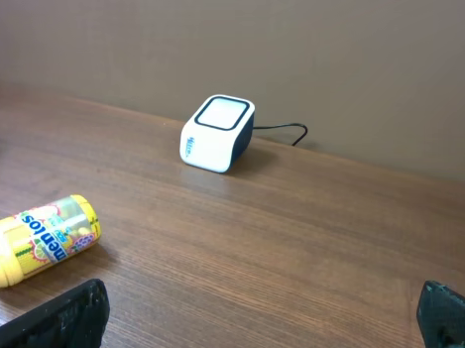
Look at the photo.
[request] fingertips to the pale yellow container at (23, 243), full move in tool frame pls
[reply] left: 0.207 m / down: 0.094 m / forward: 0.152 m
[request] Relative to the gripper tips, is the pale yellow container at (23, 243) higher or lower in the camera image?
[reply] higher
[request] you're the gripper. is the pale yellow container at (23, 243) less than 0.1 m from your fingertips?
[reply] no
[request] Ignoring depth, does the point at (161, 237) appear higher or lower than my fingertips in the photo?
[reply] higher
